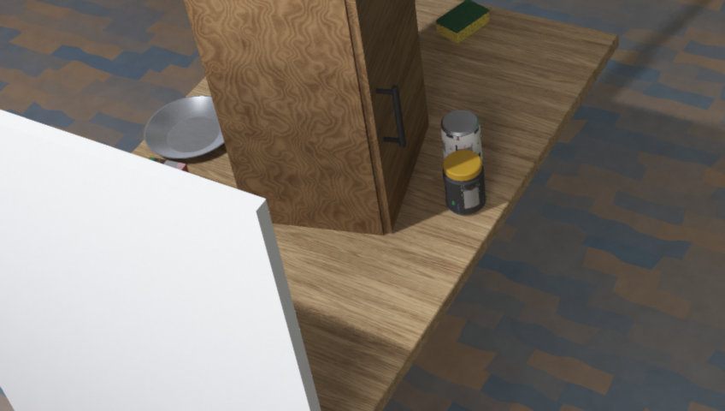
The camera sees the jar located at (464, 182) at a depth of one hundred ninety-one centimetres.
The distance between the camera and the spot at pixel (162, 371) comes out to one hundred sixty-six centimetres.
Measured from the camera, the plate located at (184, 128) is two hundred twenty-two centimetres away.
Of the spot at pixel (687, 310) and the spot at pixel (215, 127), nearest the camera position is the spot at pixel (215, 127).
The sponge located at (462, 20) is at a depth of two hundred thirty centimetres.
